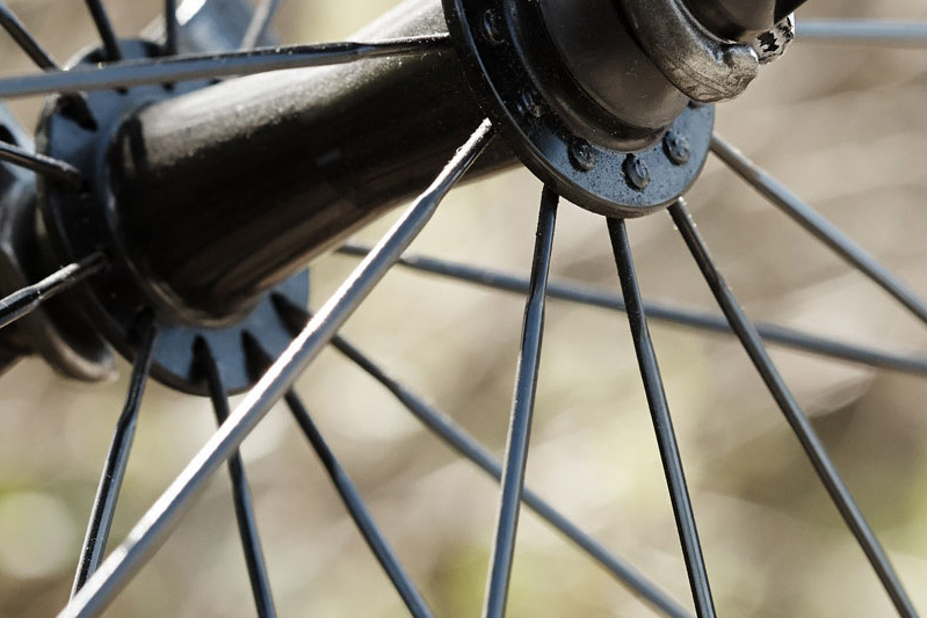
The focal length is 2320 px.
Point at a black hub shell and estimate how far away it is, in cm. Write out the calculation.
Pixel: (124, 281)
Edge pixels: (52, 103), (226, 392)
Span in the image = √((226 - 52)² + (392 - 103)²) = 337 px
Physical span ≈ 3.7 cm
Depth = focal length · physical span / span in the image = 2320 · 3.7 / 337 = 25.5 cm
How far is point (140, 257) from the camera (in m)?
0.252
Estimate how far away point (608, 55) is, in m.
0.220
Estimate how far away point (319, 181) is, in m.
0.241
